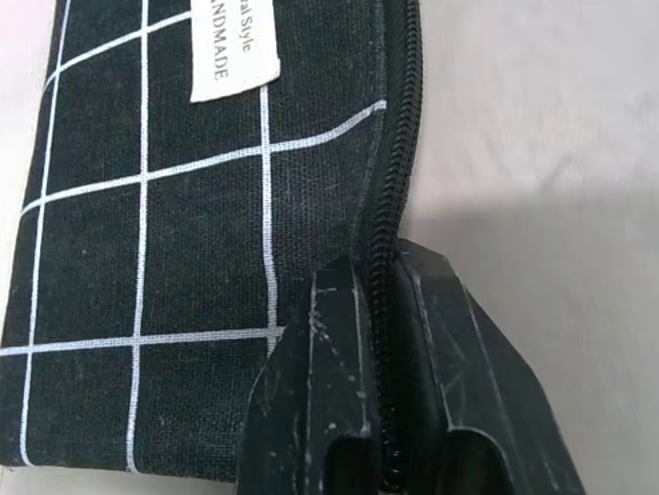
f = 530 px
The scene depth at the spot at (x=368, y=32) is 11.2 centimeters.
The distance from the camera to the spot at (x=262, y=196) is 11.5 centimeters.
The z-distance from the camera to the spot at (x=256, y=196) is 11.6 centimeters.
In this image, the depth of the spot at (x=163, y=195) is roughly 13.1 centimeters.
